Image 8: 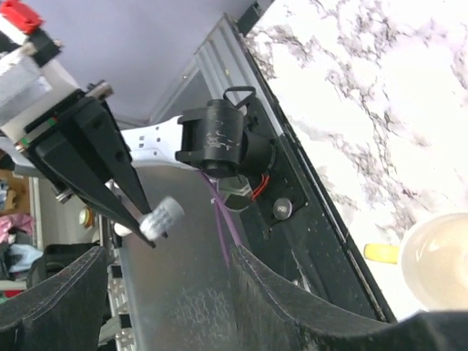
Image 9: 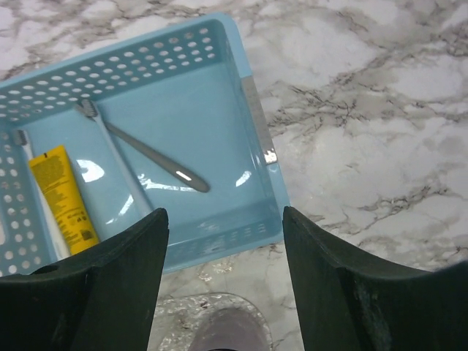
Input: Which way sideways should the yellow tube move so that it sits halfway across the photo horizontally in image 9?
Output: right
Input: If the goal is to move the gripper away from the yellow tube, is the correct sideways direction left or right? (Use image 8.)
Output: left
